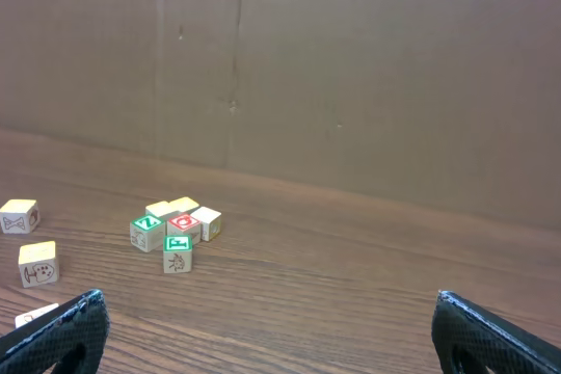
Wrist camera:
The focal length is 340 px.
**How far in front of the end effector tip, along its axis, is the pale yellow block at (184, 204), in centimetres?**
Along the gripper's pointing direction, the pale yellow block at (184, 204) lies ahead of the fingertips by 34 centimetres.

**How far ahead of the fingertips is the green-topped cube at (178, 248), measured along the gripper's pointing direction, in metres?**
The approach depth from the fingertips to the green-topped cube at (178, 248) is about 0.24 metres.

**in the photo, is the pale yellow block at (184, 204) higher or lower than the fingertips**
In the photo, the pale yellow block at (184, 204) appears higher than the fingertips.

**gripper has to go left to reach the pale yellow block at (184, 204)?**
Yep.

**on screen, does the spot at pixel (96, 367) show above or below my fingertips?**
In the photo, the spot at pixel (96, 367) is below the fingertips.

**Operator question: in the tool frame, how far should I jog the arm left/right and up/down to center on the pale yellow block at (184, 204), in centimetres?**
In the gripper's frame, pointing the fingers straight at the pale yellow block at (184, 204) calls for a shift of 12 centimetres to the left and 14 centimetres down.

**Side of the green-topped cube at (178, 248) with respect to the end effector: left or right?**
Aligning the TCP with the green-topped cube at (178, 248) requires a shift to the left.

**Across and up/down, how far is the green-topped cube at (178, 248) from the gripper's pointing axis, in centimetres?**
To line the gripper up with the green-topped cube at (178, 248) in its own frame, it should move 10 centimetres to the left and 15 centimetres down.

